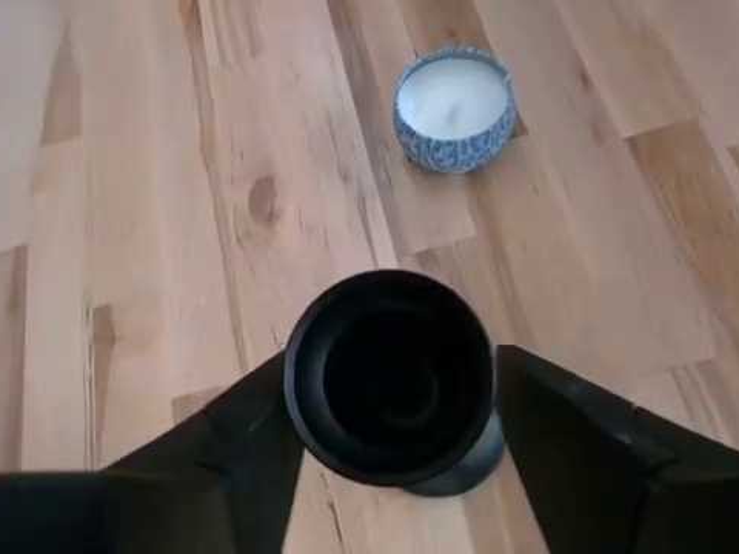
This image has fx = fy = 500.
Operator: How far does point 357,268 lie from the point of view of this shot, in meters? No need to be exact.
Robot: 0.27
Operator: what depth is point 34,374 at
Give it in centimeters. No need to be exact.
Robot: 28
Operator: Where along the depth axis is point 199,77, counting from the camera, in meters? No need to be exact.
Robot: 0.34
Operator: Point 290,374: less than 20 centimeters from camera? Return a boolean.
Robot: True
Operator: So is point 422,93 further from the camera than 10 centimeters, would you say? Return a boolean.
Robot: True
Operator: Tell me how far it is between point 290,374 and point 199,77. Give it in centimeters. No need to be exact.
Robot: 31
